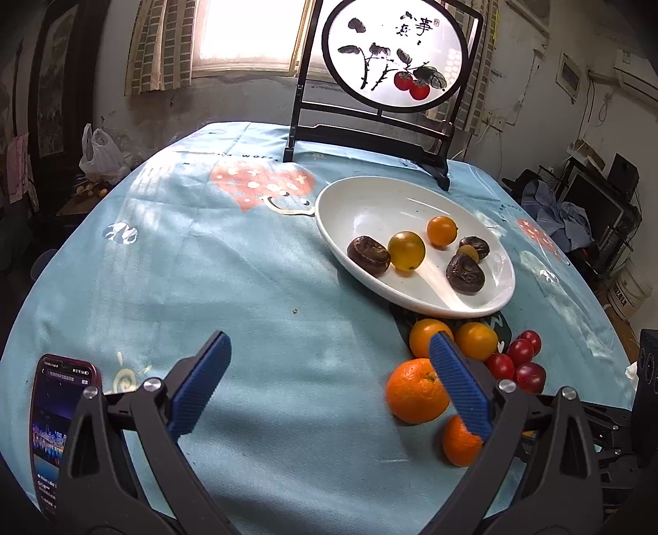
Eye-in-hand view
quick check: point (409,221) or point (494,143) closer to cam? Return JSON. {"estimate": "point (409,221)"}
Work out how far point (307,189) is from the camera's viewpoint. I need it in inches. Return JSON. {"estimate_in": 13.9}
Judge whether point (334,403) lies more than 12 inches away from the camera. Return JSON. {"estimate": false}
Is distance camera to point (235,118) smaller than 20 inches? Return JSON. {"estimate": false}
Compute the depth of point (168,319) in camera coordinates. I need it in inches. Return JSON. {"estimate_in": 6.5}
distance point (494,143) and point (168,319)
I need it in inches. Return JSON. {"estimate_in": 60.2}
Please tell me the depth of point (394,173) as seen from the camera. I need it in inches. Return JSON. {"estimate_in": 18.9}
